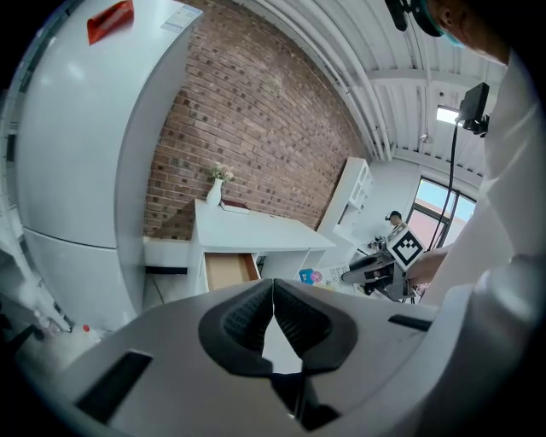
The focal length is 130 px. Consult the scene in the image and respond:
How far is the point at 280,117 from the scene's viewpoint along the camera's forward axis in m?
1.093

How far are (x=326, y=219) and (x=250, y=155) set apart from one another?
1647mm

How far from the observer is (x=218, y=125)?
2.773 ft

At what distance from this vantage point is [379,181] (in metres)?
2.686

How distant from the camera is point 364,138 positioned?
7.325 feet

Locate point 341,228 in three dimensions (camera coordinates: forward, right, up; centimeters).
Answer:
(250.2, 140.1, -23.3)

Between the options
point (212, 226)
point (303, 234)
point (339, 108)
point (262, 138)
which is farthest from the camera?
point (339, 108)

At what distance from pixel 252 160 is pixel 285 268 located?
1.144 meters

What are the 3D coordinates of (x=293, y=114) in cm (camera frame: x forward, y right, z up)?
(115.1, 19.8, 108.8)

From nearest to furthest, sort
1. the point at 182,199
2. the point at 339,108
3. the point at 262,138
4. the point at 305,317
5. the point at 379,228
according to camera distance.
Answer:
the point at 305,317
the point at 182,199
the point at 262,138
the point at 339,108
the point at 379,228

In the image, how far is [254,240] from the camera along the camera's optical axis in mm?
753

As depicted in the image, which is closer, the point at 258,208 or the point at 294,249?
the point at 294,249

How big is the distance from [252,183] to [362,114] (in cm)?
222.3

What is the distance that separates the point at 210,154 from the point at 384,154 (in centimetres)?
364.9

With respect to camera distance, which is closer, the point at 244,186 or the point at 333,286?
the point at 333,286

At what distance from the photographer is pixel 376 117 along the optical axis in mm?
1465

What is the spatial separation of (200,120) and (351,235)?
2891 mm

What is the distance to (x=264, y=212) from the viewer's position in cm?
146.8

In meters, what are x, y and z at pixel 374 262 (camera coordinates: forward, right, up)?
(0.254, 0.241, -0.109)

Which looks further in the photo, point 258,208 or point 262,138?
point 258,208

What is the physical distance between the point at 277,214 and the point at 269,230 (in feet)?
2.117

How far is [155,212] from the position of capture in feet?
2.719

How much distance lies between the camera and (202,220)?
0.684 metres
